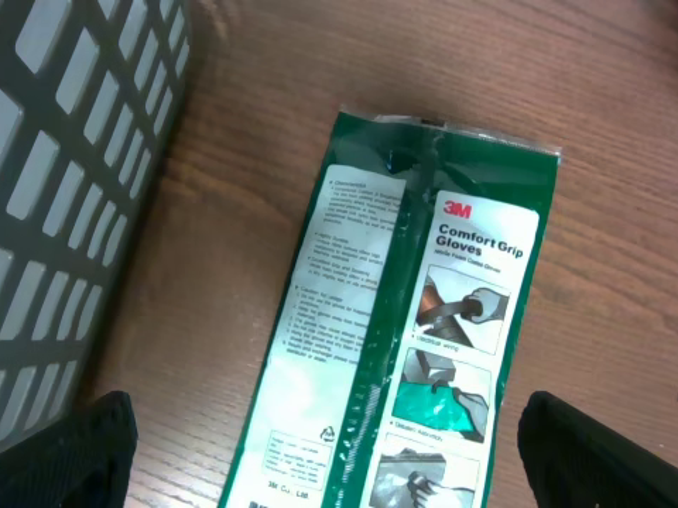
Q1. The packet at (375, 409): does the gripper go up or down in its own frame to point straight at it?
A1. Down

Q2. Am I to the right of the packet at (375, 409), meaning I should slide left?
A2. No

